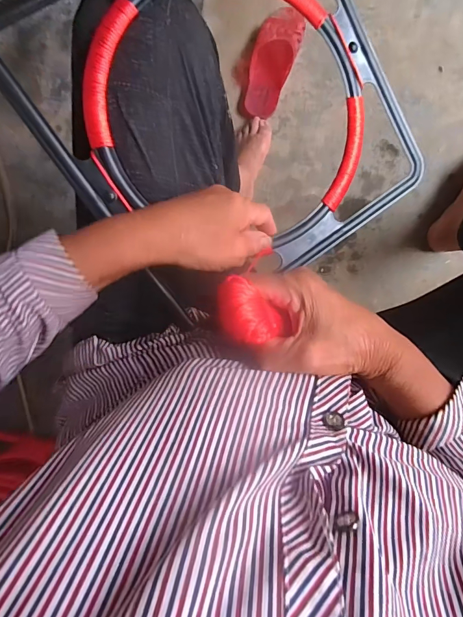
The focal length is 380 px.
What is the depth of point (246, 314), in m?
0.27
